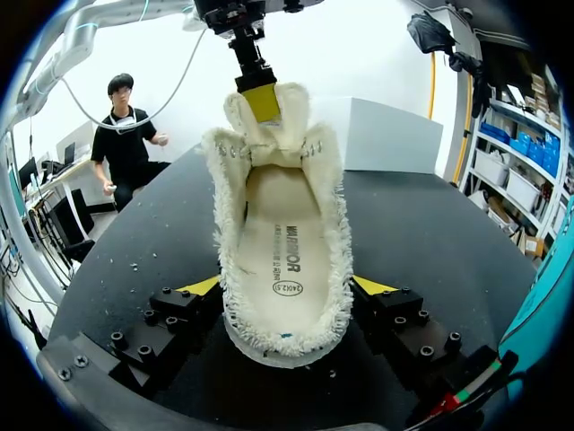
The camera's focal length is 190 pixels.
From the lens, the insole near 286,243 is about 0.131m away.
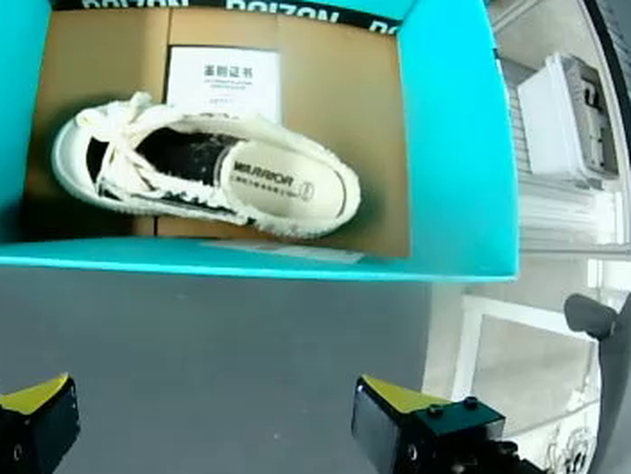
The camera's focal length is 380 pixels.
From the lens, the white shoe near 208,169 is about 0.251m away.
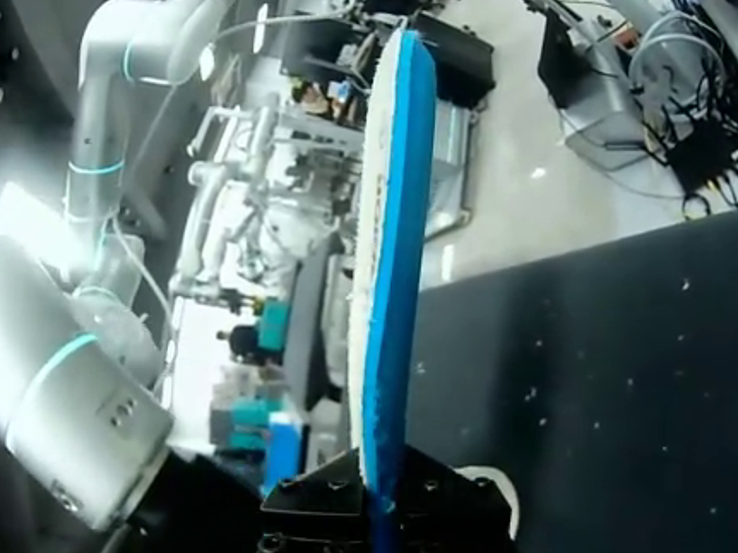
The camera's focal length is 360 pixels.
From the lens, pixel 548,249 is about 1.234m away.
